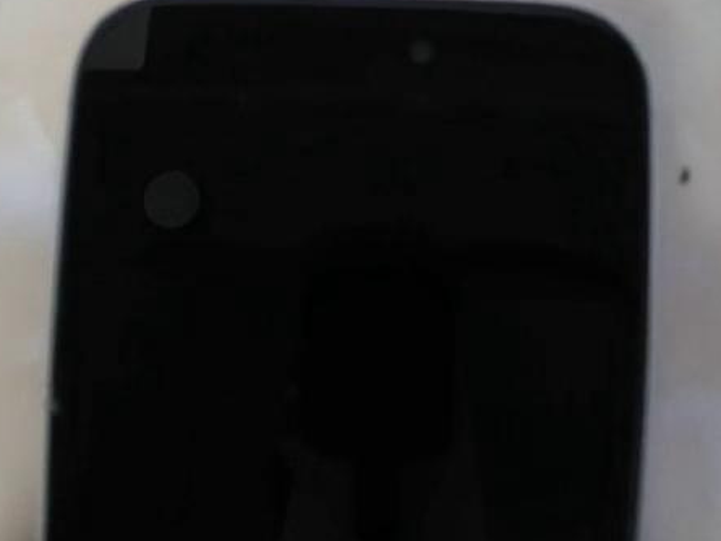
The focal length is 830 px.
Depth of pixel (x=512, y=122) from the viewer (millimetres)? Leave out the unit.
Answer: 91
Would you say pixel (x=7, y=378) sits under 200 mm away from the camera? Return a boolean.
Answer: True
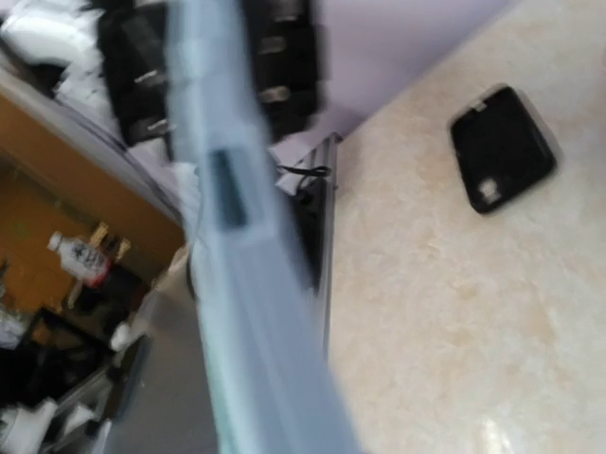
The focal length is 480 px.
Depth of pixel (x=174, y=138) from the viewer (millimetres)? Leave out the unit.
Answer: 190
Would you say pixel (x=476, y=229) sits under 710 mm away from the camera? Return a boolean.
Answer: True
